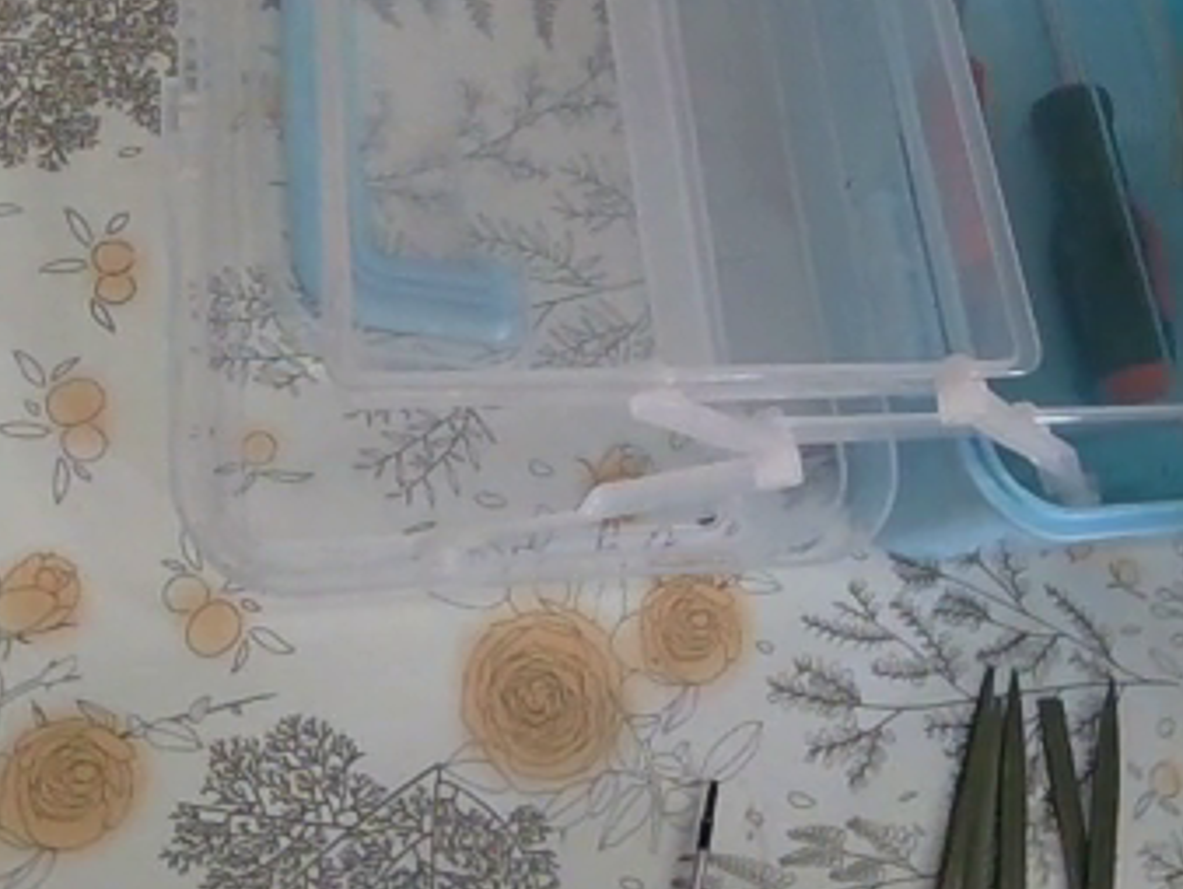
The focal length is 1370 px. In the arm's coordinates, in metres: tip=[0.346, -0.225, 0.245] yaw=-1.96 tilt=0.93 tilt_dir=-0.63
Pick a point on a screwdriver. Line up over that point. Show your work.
Screwdriver: at (1100, 239)
Going straight down, the gripper lands at: (255, 863)
Error right in the image ≈ 0.227 m
Error up in the image ≈ 0.168 m
Image right, in the arm's axes = (cos(yaw), sin(yaw)) = (cos(-1.96), sin(-1.96)) = (-0.379, -0.925)
Image up, in the arm's axes = (-sin(yaw), cos(yaw)) = (0.925, -0.379)
Move = error right × image right + error up × image up = 0.227 × (-0.379, -0.925) + 0.168 × (0.925, -0.379) = (0.069, -0.274) m
New position = tip + move = (0.346, -0.225) + (0.069, -0.274) = (0.415, -0.499) m
Distance to move = √(0.069² + (-0.274)²) = 0.283 m
Already lined up (within 0.02 m)? 0.283 ≥ 0.02, so no
